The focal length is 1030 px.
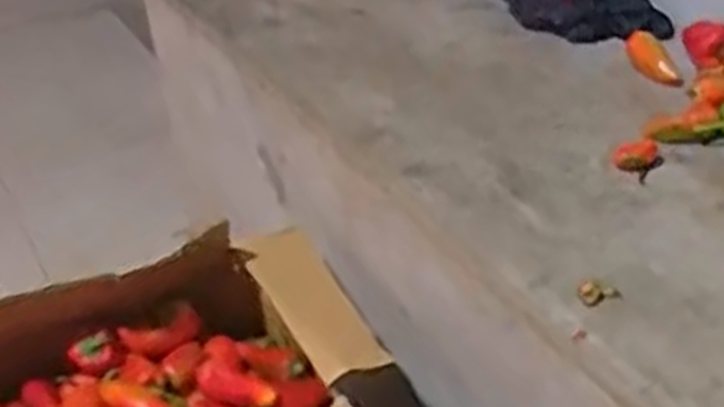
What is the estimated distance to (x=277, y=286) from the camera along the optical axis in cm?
107.6

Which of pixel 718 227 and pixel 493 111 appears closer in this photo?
pixel 718 227

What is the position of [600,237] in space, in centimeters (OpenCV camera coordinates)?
(20.8, 3.0, 89.0)

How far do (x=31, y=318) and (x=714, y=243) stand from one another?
65.4 cm

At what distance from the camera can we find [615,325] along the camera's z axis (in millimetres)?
794

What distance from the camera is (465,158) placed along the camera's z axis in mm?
1008

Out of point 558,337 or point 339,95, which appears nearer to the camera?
point 558,337

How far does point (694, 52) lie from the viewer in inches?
42.93

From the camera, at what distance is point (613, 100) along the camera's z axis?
1065mm

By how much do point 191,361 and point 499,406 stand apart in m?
0.330

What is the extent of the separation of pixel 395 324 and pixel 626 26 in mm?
441

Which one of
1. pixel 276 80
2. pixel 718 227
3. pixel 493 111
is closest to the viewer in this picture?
pixel 718 227

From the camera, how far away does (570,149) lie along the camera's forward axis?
0.998 metres

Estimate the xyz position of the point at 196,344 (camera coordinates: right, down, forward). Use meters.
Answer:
(-0.172, 0.147, 1.099)

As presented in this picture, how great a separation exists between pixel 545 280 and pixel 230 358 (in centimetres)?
38.3

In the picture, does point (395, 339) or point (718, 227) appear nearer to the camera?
point (718, 227)

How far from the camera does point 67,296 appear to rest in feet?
3.389

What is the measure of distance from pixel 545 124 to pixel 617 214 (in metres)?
0.139

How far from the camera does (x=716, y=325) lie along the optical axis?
78.6 cm

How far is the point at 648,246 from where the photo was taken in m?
0.875

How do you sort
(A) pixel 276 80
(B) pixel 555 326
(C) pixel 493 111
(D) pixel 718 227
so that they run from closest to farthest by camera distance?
(B) pixel 555 326, (D) pixel 718 227, (C) pixel 493 111, (A) pixel 276 80

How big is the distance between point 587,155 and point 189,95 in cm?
93.4

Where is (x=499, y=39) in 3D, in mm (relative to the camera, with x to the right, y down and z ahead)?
(170, -202, 1264)
